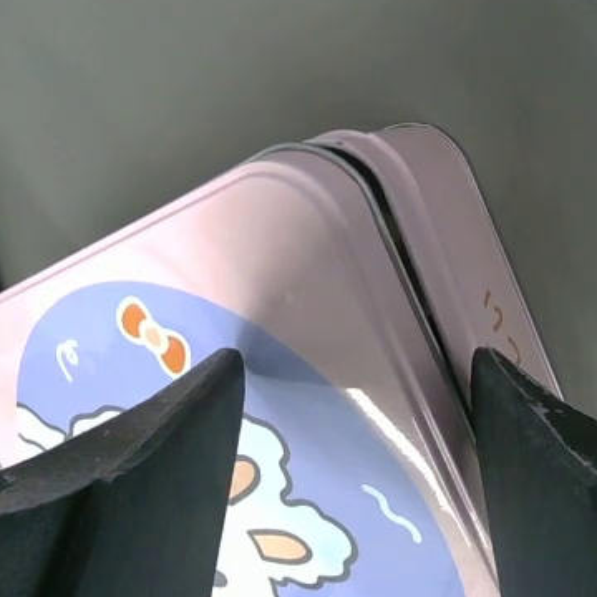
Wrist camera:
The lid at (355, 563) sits 6cm from the gripper's fingertips.
